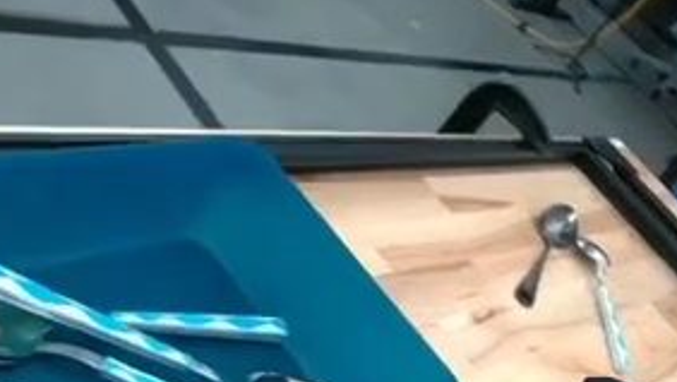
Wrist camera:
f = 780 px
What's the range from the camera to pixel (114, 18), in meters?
2.317 meters
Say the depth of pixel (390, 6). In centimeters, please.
367.1 centimeters
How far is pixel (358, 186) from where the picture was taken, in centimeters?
59.0 centimeters
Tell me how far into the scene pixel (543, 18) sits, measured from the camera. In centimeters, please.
508.7 centimeters
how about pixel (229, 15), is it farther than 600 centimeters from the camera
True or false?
false
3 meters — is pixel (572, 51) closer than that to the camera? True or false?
false
